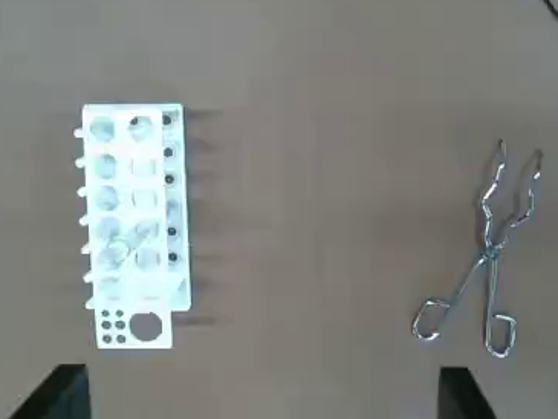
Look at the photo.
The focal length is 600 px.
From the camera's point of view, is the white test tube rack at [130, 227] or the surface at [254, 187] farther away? surface at [254, 187]
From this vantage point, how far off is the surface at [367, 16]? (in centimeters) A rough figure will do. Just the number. 58
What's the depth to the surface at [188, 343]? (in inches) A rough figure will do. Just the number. 26
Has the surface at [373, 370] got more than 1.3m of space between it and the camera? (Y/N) N
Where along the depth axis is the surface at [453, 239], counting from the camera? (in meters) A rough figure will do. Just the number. 0.62
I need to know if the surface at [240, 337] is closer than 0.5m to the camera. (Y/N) N
